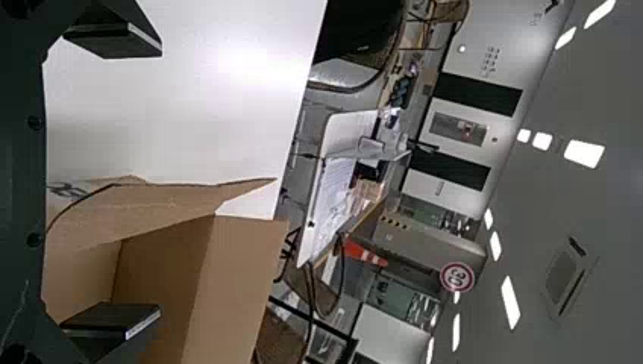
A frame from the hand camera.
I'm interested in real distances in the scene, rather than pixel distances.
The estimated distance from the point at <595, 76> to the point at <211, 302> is six hundred sixty-five centimetres.
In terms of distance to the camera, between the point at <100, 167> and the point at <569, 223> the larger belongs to the point at <569, 223>.
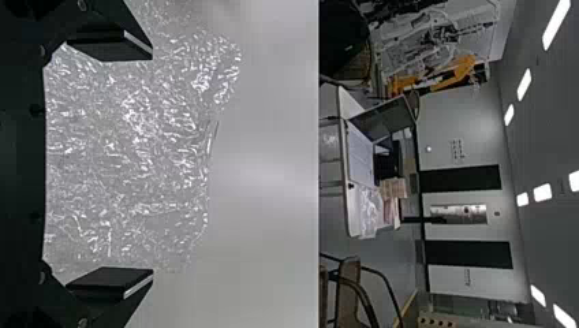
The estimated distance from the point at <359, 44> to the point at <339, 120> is forty-five centimetres.
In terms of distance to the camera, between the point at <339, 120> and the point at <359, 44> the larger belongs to the point at <359, 44>.
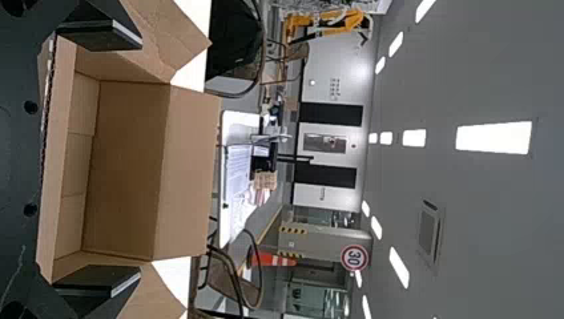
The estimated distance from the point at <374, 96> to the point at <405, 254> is five hundred seventy centimetres.
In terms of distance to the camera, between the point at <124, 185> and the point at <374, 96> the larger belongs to the point at <374, 96>.
